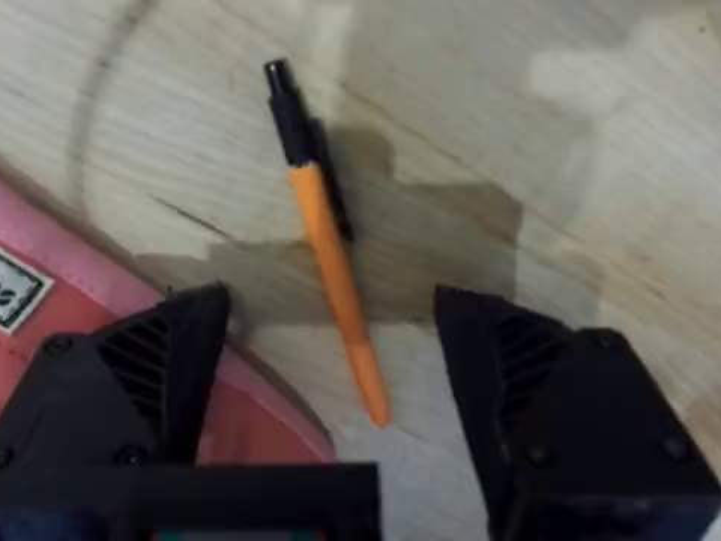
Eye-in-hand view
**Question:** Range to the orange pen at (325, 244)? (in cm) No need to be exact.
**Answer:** 19

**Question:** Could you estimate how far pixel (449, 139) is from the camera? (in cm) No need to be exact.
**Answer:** 18

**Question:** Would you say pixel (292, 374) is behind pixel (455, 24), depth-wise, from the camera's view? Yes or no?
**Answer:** yes

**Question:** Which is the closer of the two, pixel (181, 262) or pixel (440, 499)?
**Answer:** pixel (181, 262)

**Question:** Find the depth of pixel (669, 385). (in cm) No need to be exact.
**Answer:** 23

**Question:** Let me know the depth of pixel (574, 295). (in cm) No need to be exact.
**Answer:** 21

